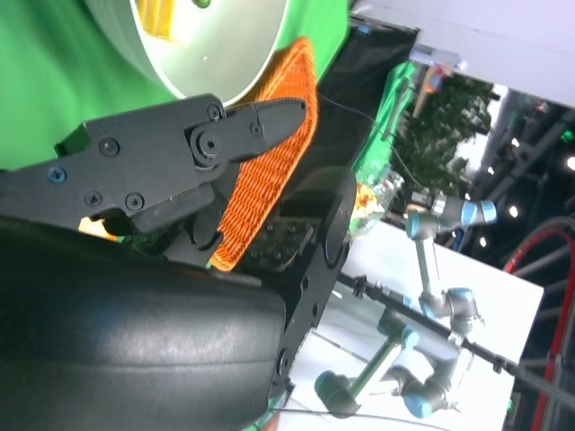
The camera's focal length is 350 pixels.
The surface at [59, 105] sits 27 cm from the camera.
The real-world distance between the surface at [520, 145] and the surface at [424, 375] is approximately 551 cm.
The surface at [485, 379] lies at roughly 168 cm from the camera.
Measured in 3D, the distance from the surface at [132, 102] to the surface at [510, 295] is 209 cm.
Given the surface at [520, 145] and the surface at [252, 39], the farther one from the lens is the surface at [520, 145].
In terms of distance to the camera, between the surface at [510, 295] and the surface at [132, 102] the larger belongs to the surface at [510, 295].
The picture puts the surface at [424, 375] at a depth of 159 cm.
